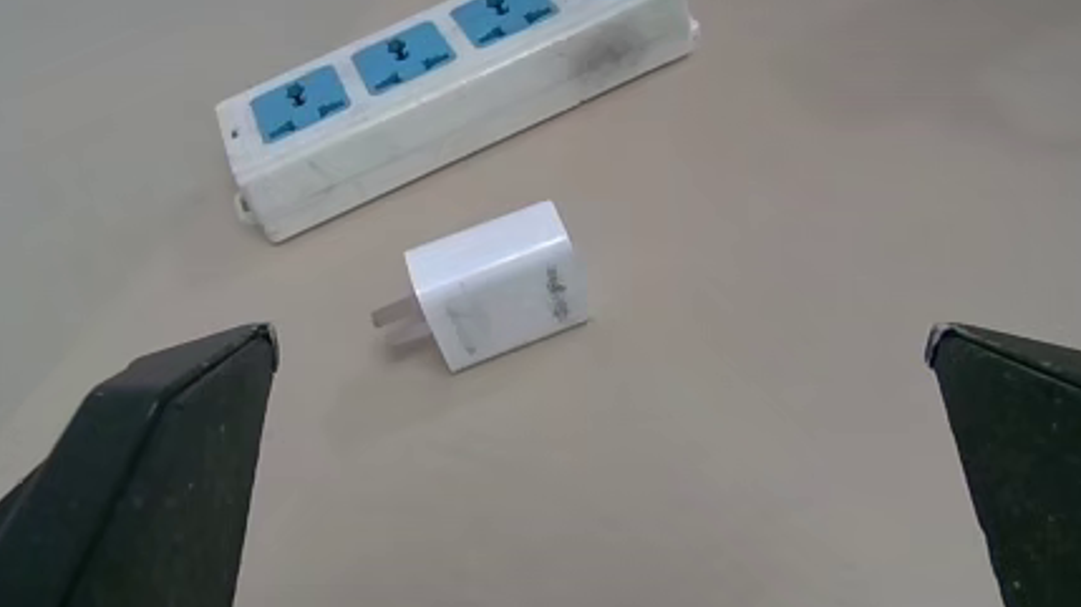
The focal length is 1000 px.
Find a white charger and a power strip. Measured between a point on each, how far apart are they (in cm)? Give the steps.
White charger: at (497, 288), depth ≈ 29.2 cm
Power strip: at (364, 119), depth ≈ 35.4 cm
Offset in the image plane ≈ 7.7 cm
Depth offset = 35.4 - 29.2 = 6.2 cm
Total distance = sqrt(offset in the image plane^2 + depth offset^2) = sqrt(7.7^2 + 6.2^2) = 9.9 cm
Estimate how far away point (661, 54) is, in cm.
38.3
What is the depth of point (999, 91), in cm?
33.5
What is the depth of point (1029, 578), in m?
0.085
